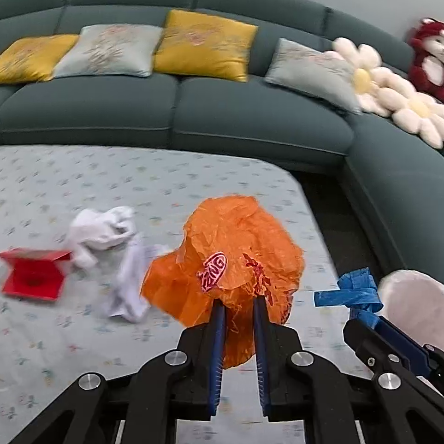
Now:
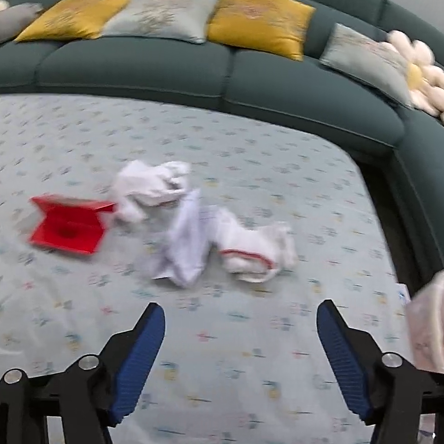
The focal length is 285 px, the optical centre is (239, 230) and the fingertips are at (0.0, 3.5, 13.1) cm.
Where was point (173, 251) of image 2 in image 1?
[124, 291]
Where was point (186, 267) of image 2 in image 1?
[135, 305]
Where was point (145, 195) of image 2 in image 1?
[96, 241]
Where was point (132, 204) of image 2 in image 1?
[85, 251]
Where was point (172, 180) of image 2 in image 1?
[118, 225]
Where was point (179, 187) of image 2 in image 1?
[124, 230]
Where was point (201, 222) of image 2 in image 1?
[146, 261]
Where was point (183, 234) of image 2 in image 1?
[131, 275]
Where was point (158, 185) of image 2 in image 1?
[106, 230]
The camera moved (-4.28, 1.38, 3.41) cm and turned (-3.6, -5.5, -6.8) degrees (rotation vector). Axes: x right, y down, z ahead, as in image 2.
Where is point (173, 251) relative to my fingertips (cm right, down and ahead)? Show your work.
Match in image 1: (124, 291)
Lens distortion: too large to triangulate
Depth ≈ 27.9 cm
Right of the camera = (x − centre x) × depth / focal length = (173 − 239) × 27.9 / 285 = -6.5 cm
Down from the camera = (y − centre y) × depth / focal length = (251 − 230) × 27.9 / 285 = 2.1 cm
Offset = (right, down, depth) − fingertips = (-6.5, 2.1, 27.9) − (0.0, 3.5, 13.1) = (-6.5, -1.4, 14.8) cm
Between the fingers? no
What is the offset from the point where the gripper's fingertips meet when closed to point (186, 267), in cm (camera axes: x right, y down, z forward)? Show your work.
Match in image 1: (135, 305)
Lens distortion: too large to triangulate
Depth ≈ 28.0 cm
Right of the camera = (x − centre x) × depth / focal length = (186 − 239) × 28.0 / 285 = -5.2 cm
Down from the camera = (y − centre y) × depth / focal length = (267 − 230) × 28.0 / 285 = 3.6 cm
Offset = (right, down, depth) − fingertips = (-5.2, 3.6, 28.0) − (0.0, 3.5, 13.1) = (-5.2, 0.1, 14.9) cm
Between the fingers? no
